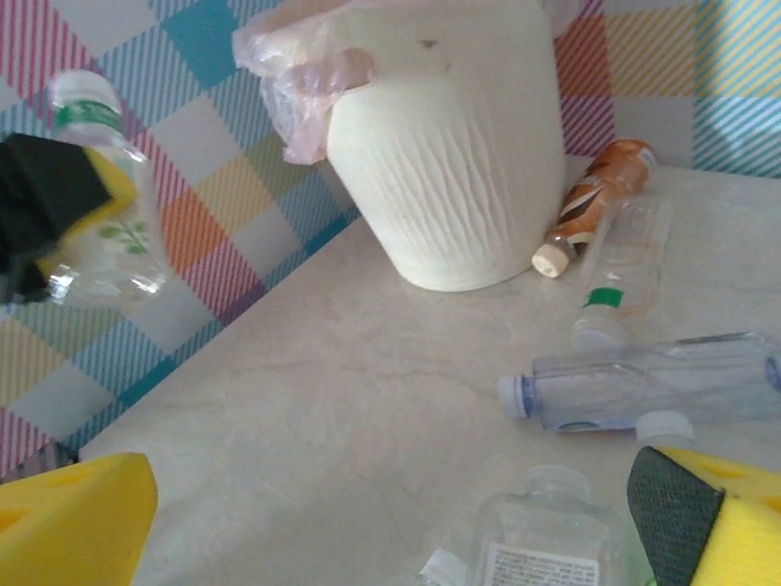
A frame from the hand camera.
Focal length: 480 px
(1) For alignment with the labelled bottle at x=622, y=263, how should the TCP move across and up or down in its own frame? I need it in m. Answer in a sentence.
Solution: In the gripper's own frame, pointing the fingers straight at the labelled bottle at x=622, y=263 calls for a shift of 0.197 m to the right and 0.081 m down.
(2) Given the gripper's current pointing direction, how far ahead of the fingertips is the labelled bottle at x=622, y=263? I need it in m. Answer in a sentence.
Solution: The remaining forward travel before the fingers are even with the labelled bottle at x=622, y=263 is 0.304 m.
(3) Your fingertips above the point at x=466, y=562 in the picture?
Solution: Yes.
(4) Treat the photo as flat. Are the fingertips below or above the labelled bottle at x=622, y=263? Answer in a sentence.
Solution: In the photo, the fingertips are below the labelled bottle at x=622, y=263.
